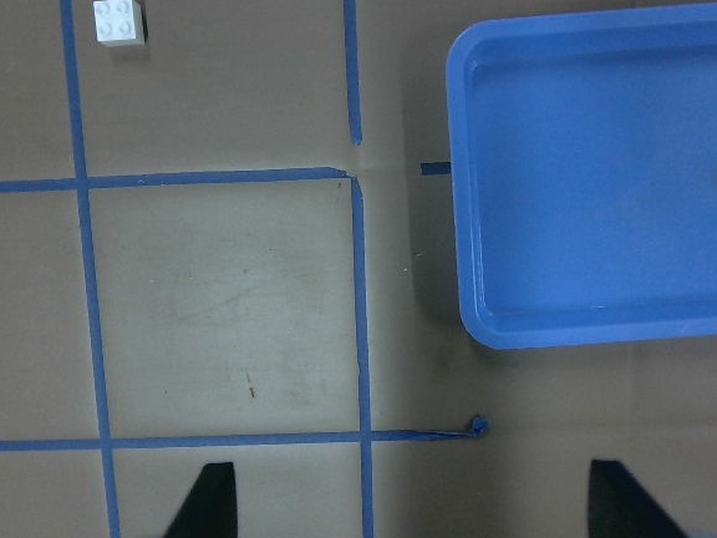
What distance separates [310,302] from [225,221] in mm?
103

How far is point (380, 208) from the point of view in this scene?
50.4cm

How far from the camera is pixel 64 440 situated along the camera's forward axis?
0.545 metres

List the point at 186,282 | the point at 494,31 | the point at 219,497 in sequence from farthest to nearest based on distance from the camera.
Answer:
the point at 186,282 → the point at 494,31 → the point at 219,497

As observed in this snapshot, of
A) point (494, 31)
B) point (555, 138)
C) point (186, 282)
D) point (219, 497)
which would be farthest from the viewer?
point (186, 282)

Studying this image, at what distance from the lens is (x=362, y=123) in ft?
1.625

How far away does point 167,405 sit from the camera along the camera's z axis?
53.6cm

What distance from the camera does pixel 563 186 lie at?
0.494 meters

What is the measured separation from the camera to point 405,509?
0.541 metres

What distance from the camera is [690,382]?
51.3 centimetres

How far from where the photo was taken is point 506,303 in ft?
1.674

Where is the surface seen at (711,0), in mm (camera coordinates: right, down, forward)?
(294, -224, 470)

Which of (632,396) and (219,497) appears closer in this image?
(219,497)

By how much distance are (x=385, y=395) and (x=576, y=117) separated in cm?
29.5

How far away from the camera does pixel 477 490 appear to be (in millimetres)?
535

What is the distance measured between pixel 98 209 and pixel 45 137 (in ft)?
0.253

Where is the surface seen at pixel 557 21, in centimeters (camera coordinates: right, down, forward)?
(15.6, -19.4, 44.8)

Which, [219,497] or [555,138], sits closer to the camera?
[219,497]

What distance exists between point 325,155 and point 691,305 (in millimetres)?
345

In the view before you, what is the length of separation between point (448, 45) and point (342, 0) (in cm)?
9.7

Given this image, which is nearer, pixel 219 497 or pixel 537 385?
pixel 219 497

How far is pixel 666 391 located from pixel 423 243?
10.12 inches

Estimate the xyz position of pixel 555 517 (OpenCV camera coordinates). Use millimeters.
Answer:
(183, 231, 536)
